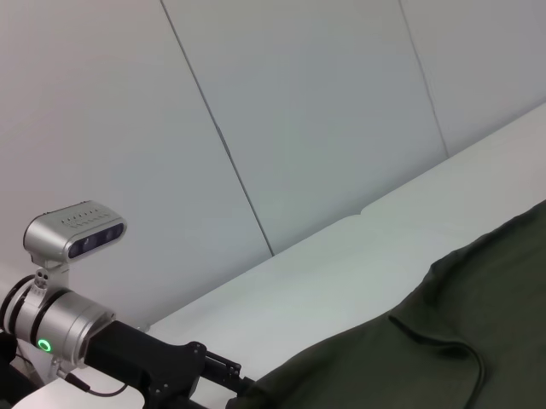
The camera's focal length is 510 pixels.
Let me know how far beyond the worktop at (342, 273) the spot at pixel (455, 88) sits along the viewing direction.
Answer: Close to 26.6 centimetres.
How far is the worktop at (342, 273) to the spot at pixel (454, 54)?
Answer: About 50.0 centimetres, straight-line.
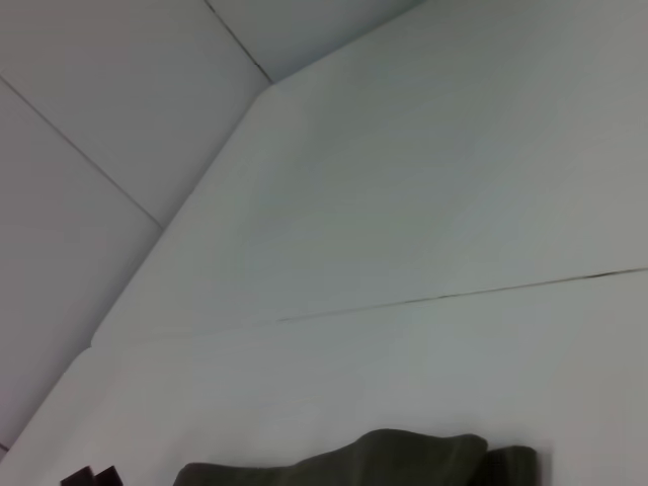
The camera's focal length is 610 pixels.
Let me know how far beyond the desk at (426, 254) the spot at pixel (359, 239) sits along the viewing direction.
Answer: Close to 8.2 centimetres.
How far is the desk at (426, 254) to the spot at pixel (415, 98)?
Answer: About 28.5 centimetres, straight-line.
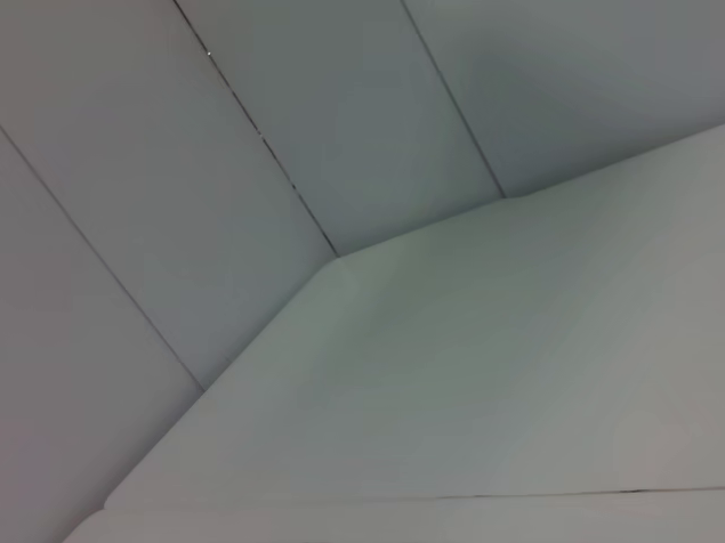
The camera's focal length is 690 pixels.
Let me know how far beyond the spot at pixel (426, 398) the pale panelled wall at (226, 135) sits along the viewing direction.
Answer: Close to 51.6 centimetres.
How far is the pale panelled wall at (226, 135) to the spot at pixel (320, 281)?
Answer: About 29.3 centimetres, straight-line.
